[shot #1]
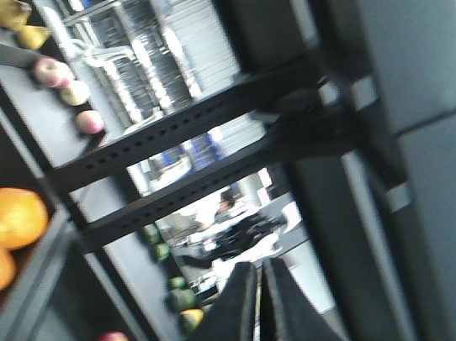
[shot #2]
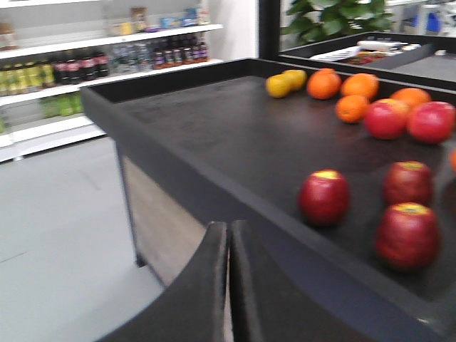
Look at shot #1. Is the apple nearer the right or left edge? Left.
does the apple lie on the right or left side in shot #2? Right.
